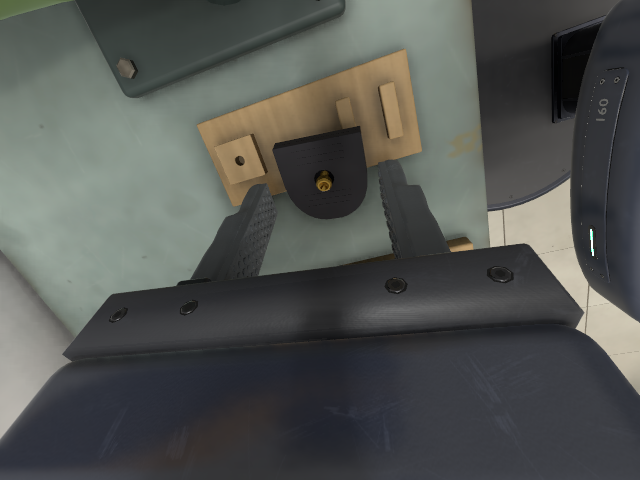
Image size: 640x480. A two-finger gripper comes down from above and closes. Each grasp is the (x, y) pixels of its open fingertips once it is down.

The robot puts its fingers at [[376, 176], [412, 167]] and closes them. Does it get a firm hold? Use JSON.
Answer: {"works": false, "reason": "misses"}

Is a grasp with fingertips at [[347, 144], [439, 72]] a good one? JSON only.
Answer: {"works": false, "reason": "blocked"}

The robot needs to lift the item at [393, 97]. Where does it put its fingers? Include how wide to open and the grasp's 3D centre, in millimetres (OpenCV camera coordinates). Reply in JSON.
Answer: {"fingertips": [[377, 60], [398, 156]], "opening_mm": 52, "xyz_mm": [39, -73, 160]}

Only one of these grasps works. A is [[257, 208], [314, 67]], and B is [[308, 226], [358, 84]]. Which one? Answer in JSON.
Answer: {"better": "B", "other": "slips"}

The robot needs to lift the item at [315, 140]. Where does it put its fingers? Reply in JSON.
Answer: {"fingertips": [[266, 176], [383, 154]]}

